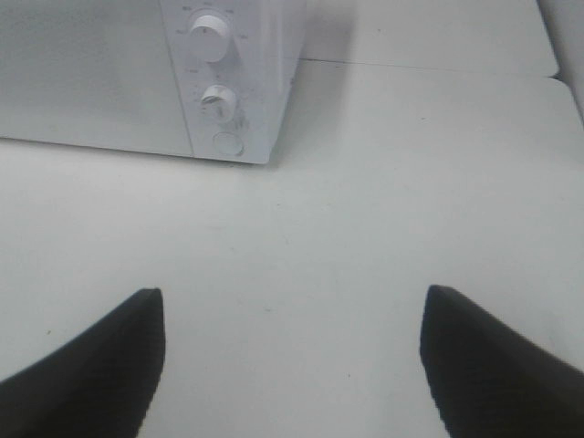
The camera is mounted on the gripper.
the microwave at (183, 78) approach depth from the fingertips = 380 millimeters.
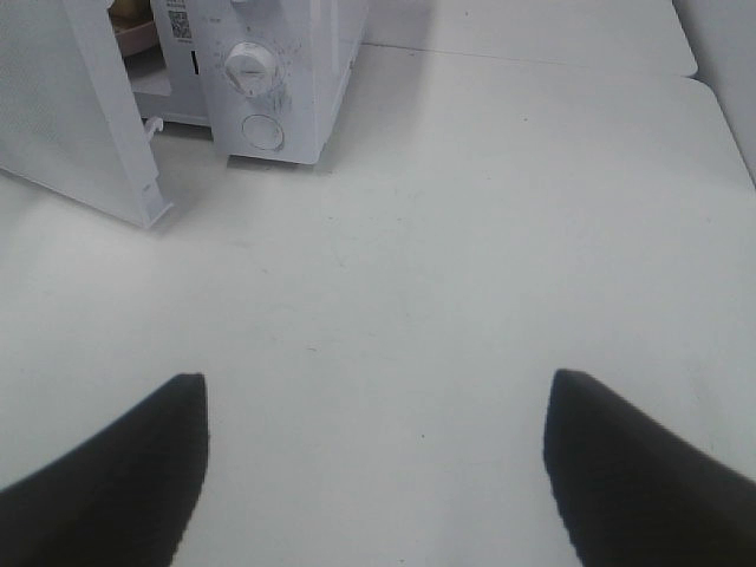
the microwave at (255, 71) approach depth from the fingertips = 362 millimeters.
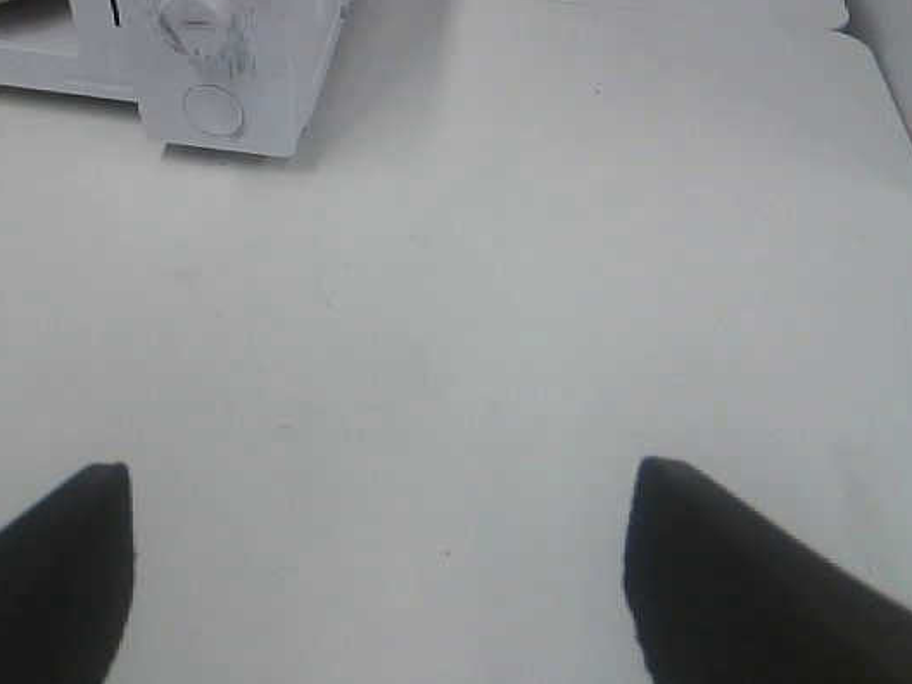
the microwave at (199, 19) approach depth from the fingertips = 362 millimeters.
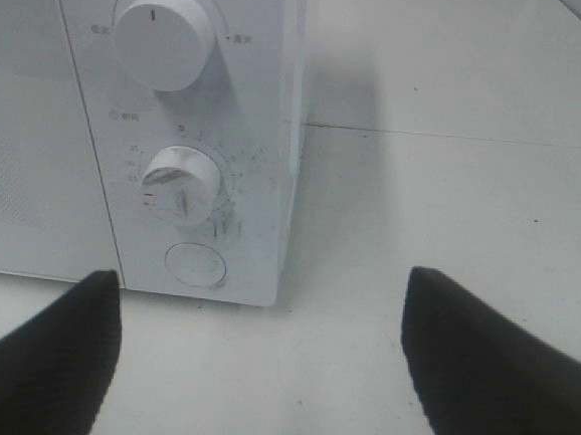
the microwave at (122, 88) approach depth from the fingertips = 126 millimeters.
